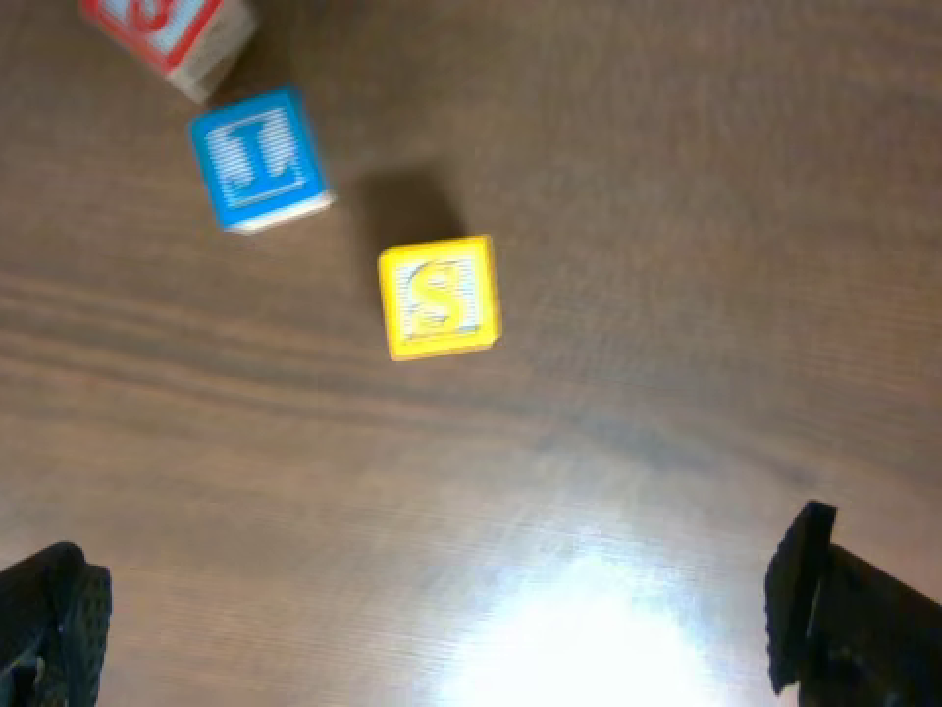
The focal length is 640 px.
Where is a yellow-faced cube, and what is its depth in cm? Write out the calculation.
Location: (440, 295)
Edges: (383, 305), (496, 290)
Size in the image = √((496 − 383)² + (305 − 290)²) = 114 px
Physical size ≈ 3.2 cm
Depth = focal length × physical size ÷ size in the image = 640 × 3.2 ÷ 114 = 18.0 cm
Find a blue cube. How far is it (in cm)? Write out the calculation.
Location: (252, 136)
Edges: (239, 102), (279, 221)
Size in the image = √((279 − 239)² + (221 − 102)²) = 126 px
Physical size ≈ 3.3 cm
Depth = focal length × physical size ÷ size in the image = 640 × 3.3 ÷ 126 = 16.8 cm
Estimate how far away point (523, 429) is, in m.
0.218
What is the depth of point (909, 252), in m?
0.211
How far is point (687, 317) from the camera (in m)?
0.213
